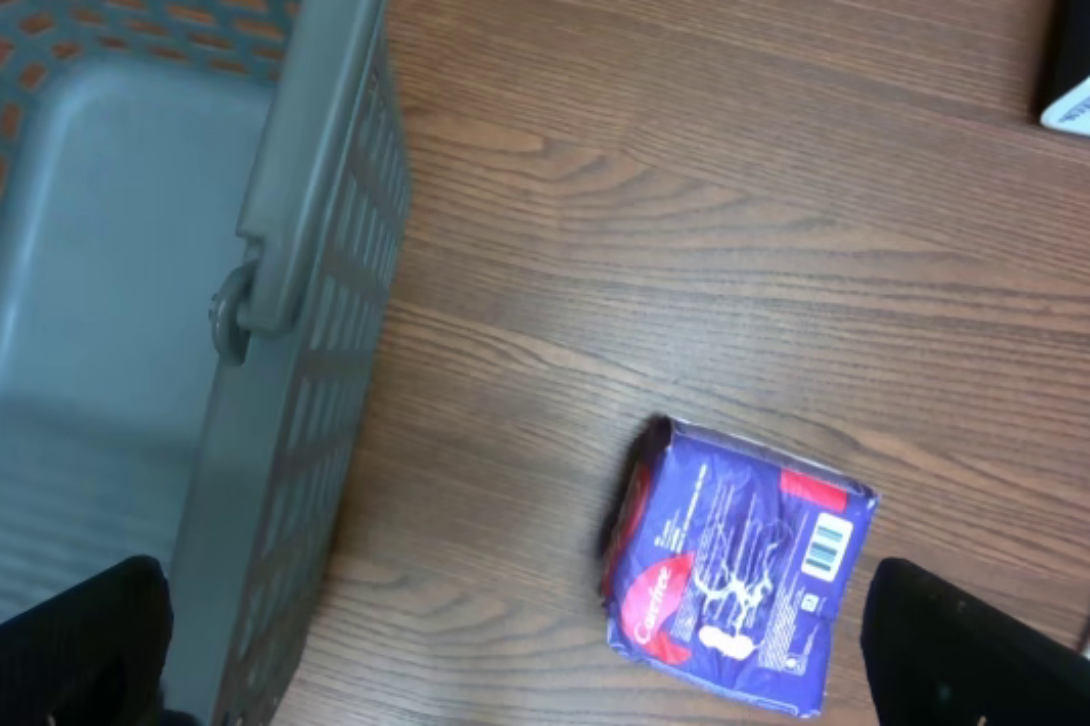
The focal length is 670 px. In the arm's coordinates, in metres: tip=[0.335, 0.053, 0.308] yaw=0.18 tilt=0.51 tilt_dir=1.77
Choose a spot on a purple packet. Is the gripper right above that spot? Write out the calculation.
Purple packet: pixel (745, 522)
Going straight down, the gripper lands at: (509, 441)
Gap right in the picture ≈ 0.123 m
Gap up in the picture ≈ -0.037 m
Picture right, in the arm's axes = (cos(yaw), sin(yaw)) = (cos(0.18), sin(0.18)) = (0.984, 0.179)
Picture up, in the arm's axes = (-sin(yaw), cos(yaw)) = (-0.179, 0.984)
Move = gap right × picture right + gap up × picture up = 0.123 × (0.984, 0.179) + (-0.037) × (-0.179, 0.984) = (0.128, -0.014) m
Goal = tip + move = (0.335, 0.053) + (0.128, -0.014) = (0.463, 0.039) m
Length of the move = √(0.128² + (-0.014)²) = 0.129 m
Lined up (within 0.02 m)? 0.129 ≥ 0.02, so no
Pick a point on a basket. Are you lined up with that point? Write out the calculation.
Basket: pixel (101, 422)
Going straight down, the gripper lands at: (509, 441)
Gap right in the picture ≈ -0.257 m
Gap up in the picture ≈ 0.009 m
Picture right, in the arm's axes = (cos(yaw), sin(yaw)) = (cos(0.18), sin(0.18)) = (0.984, 0.179)
Picture up, in the arm's axes = (-sin(yaw), cos(yaw)) = (-0.179, 0.984)
Move = gap right × picture right + gap up × picture up = -0.257 × (0.984, 0.179) + 0.009 × (-0.179, 0.984) = (-0.254, -0.037) m
Goal = tip + move = (0.335, 0.053) + (-0.254, -0.037) = (0.081, 0.016) m
Length of the move = √((-0.254)² + (-0.037)²) = 0.257 m
Lined up (within 0.02 m)? 0.257 ≥ 0.02, so no
